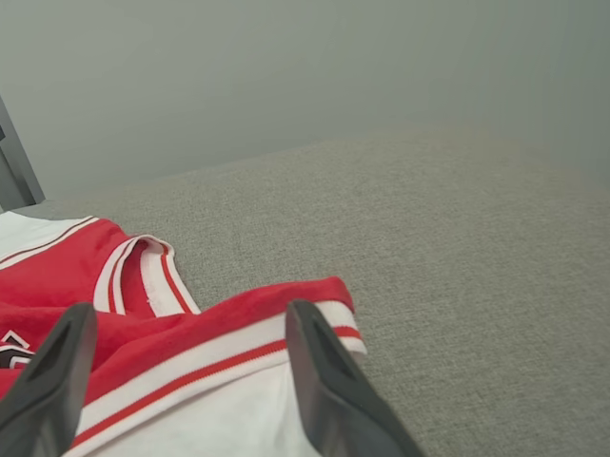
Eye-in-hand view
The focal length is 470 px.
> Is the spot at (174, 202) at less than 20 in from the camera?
Yes
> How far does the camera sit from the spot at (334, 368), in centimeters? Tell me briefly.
The estimated depth of the spot at (334, 368) from the camera is 9.0 cm.
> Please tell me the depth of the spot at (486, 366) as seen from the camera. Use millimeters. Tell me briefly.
The spot at (486, 366) appears at a camera distance of 228 mm.
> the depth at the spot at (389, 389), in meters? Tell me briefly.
Seen from the camera, the spot at (389, 389) lies at a depth of 0.215 m.
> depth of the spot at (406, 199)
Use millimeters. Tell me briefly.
Along the camera's viewing axis, the spot at (406, 199) is 344 mm out.
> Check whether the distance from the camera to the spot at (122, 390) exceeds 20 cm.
No
